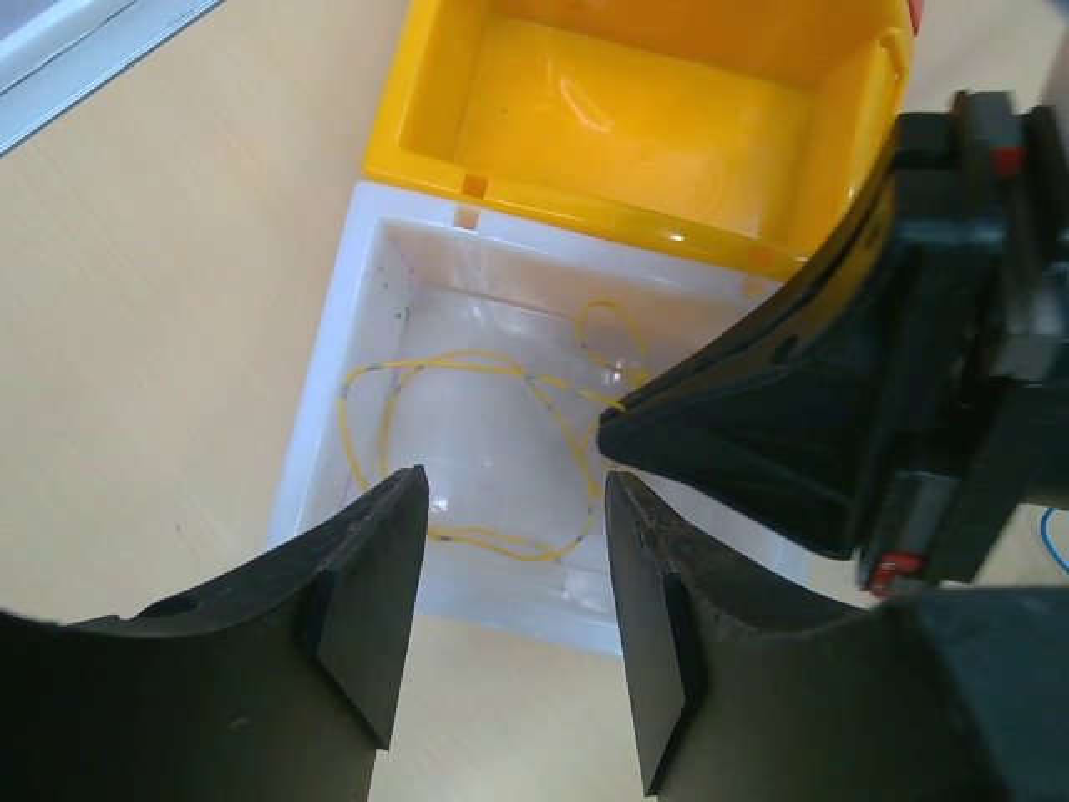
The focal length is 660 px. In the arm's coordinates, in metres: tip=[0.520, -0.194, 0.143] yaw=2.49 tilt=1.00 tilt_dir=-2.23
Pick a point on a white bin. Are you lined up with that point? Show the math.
White bin: pixel (436, 276)
Where the gripper would land if lowered vertically: (518, 482)
Error right in the picture ~ -0.032 m
Error up in the picture ~ 0.078 m
Picture right, in the arm's axes = (cos(yaw), sin(yaw)) = (cos(2.49), sin(2.49)) = (-0.795, 0.606)
Picture up, in the arm's axes = (-sin(yaw), cos(yaw)) = (-0.606, -0.795)
Move = error right * picture right + error up * picture up = -0.032 * (-0.795, 0.606) + 0.078 * (-0.606, -0.795) = (-0.022, -0.081) m
Target = tip + move = (0.520, -0.194) + (-0.022, -0.081) = (0.498, -0.275) m
Distance to move = sqrt((-0.022)**2 + (-0.081)**2) = 0.084 m
Lined up (within 0.02 m)? 0.084 >= 0.02, so no
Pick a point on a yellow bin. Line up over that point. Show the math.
Yellow bin: pixel (699, 129)
Where the gripper would land if lowered vertically: (518, 482)
Error right in the picture ~ 0.076 m
Error up in the picture ~ 0.148 m
Picture right, in the arm's axes = (cos(yaw), sin(yaw)) = (cos(2.49), sin(2.49)) = (-0.795, 0.606)
Picture up, in the arm's axes = (-sin(yaw), cos(yaw)) = (-0.606, -0.795)
Move = error right * picture right + error up * picture up = 0.076 * (-0.795, 0.606) + 0.148 * (-0.606, -0.795) = (-0.150, -0.072) m
Target = tip + move = (0.520, -0.194) + (-0.150, -0.072) = (0.370, -0.266) m
Distance to move = sqrt((-0.150)**2 + (-0.072)**2) = 0.166 m
Lined up already (within 0.02 m)? 0.166 >= 0.02, so no
